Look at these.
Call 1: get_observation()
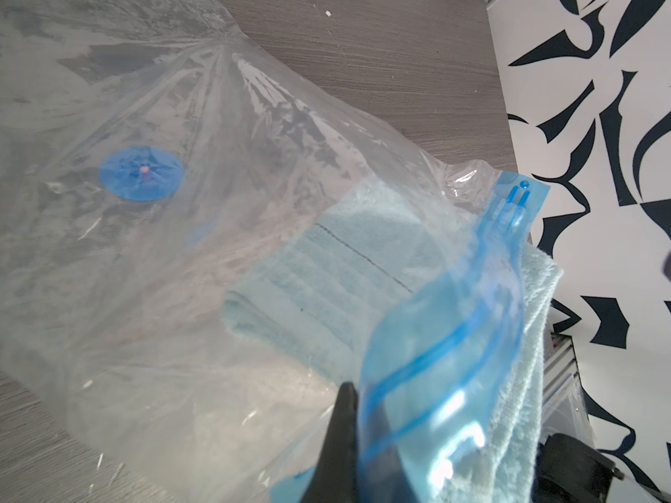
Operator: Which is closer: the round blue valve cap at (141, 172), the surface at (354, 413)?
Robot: surface at (354, 413)
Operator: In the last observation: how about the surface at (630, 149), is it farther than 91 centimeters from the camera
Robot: no
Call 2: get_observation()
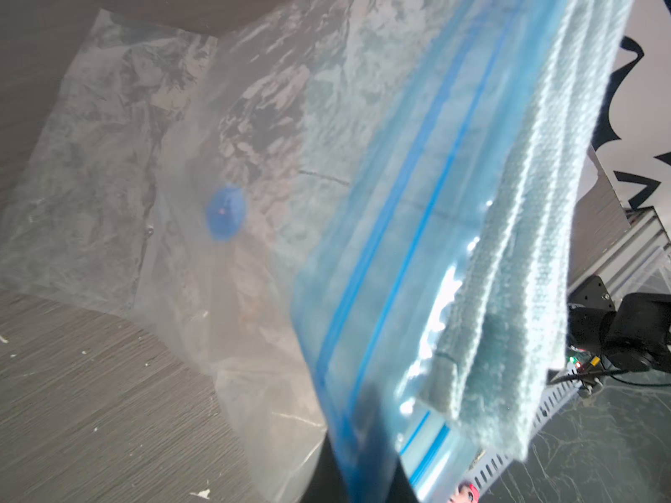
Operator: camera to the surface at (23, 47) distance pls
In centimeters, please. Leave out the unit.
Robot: 31.7
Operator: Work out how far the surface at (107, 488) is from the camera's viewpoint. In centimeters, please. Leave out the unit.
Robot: 30.5
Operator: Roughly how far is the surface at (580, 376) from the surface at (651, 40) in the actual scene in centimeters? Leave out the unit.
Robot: 51.6
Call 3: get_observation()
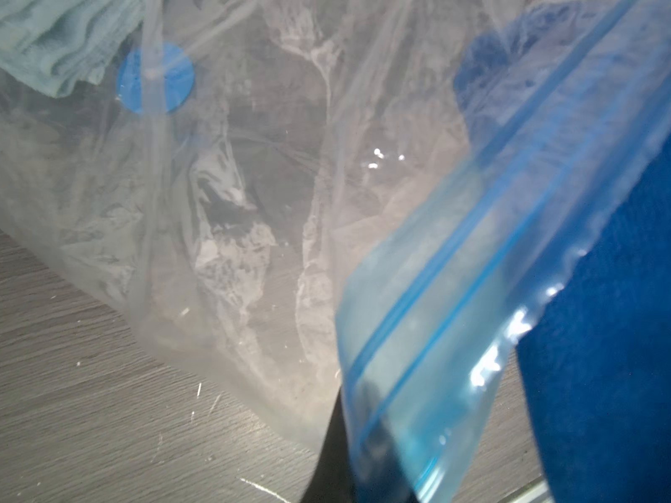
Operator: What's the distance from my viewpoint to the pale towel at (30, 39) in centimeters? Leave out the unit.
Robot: 18.0
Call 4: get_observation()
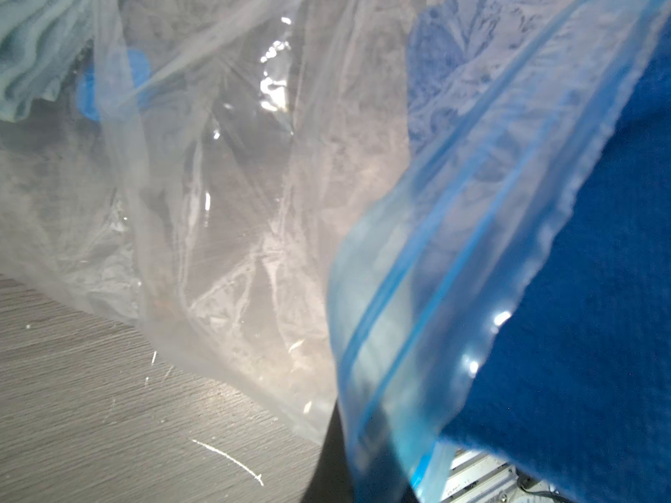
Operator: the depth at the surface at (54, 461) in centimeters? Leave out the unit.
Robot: 22.7
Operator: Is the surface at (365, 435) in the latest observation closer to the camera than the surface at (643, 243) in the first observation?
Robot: yes
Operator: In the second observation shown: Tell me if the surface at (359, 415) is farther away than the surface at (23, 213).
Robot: no
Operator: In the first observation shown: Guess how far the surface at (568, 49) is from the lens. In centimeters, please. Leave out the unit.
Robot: 48.7
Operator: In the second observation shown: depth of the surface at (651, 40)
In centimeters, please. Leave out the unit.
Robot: 40.6
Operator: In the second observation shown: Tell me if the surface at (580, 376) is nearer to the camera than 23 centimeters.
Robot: no
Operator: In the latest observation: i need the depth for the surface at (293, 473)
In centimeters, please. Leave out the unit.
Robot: 28.0
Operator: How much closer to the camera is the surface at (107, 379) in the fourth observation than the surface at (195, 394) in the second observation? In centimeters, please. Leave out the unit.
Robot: 9.6
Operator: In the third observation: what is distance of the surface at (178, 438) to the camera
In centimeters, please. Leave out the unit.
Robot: 22.6
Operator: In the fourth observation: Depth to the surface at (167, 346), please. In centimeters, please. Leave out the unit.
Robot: 23.8
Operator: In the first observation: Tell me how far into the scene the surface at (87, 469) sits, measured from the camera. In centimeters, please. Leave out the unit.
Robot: 23.8
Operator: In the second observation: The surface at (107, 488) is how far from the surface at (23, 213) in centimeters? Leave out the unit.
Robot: 27.3
